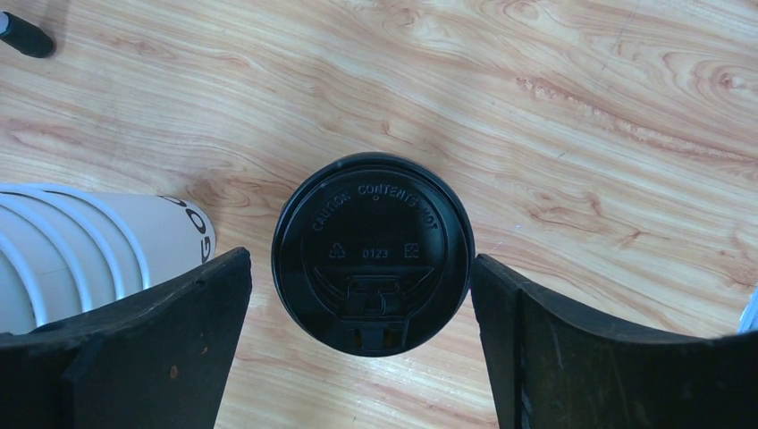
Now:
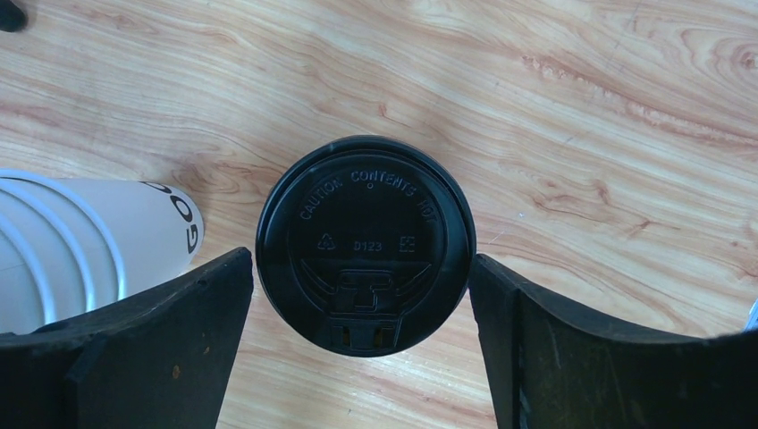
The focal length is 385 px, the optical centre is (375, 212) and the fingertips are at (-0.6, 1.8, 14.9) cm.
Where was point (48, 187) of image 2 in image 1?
[82, 200]
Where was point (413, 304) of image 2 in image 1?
[418, 306]
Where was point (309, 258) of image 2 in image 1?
[322, 266]
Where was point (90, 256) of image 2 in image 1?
[121, 264]
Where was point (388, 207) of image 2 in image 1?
[393, 217]
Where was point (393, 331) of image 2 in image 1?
[401, 331]
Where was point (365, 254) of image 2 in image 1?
[373, 261]
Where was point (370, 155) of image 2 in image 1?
[376, 170]
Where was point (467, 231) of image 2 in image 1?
[467, 238]
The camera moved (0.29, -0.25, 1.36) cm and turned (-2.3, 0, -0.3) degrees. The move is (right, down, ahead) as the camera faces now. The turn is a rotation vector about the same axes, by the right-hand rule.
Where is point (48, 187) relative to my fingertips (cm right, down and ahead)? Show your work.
Same point in image 1: (82, 200)
Lens distortion: small
With the camera's turn undone = (82, 200) rotated by (2.3, 0, 0.3) degrees = (81, 183)
Disparity in x = 81 − 48 = 33 px
Pixels from centre = 81 − 375 = -294 px
Depth = (focal length × move right − pixels from centre × move ahead) ÷ disparity = (385 × 0.29 − (-294) × 1.36) ÷ 33 = (111.65 − (-399.84)) ÷ 33 = 511.49 ÷ 33 = 15.5 cm
Right of the camera = (x − centre x) × depth ÷ focal length = (48 − 375) × 15.5 ÷ 385 = -13.2 cm
Down from the camera = (y − centre y) × depth ÷ focal length = (187 − 212) × 15.5 ÷ 385 = -1.0 cm
Offset = (right, down, depth) − fingertips = (-13.2, -1.0, 15.5) − (-0.6, 1.8, 14.9) = (-12.6, -2.8, 0.6) cm
Between the fingers? no
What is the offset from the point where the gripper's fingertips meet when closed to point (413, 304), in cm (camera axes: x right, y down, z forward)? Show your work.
Same point in image 1: (418, 306)
Lens distortion: small
With the camera's turn undone = (418, 306) rotated by (2.3, 0, 0.3) degrees = (417, 290)
Disparity in y = 290 − 304 = -14 px
Pixels from centre = 290 − 212 = 78 px
Depth = (focal length × move down − pixels from centre × move ahead) ÷ disparity = (385 × (-0.25) − 78 × 1.36) ÷ (-14) = (-96.25 − 106.08) ÷ (-14) = -202.33 ÷ (-14) = 14.5 cm
Right of the camera = (x − centre x) × depth ÷ focal length = (413 − 375) × 14.5 ÷ 385 = 1.4 cm
Down from the camera = (y − centre y) × depth ÷ focal length = (304 − 212) × 14.5 ÷ 385 = 3.5 cm
Offset = (right, down, depth) − fingertips = (1.4, 3.5, 14.5) − (-0.6, 1.8, 14.9) = (2.0, 1.7, -0.4) cm
Between the fingers? maybe
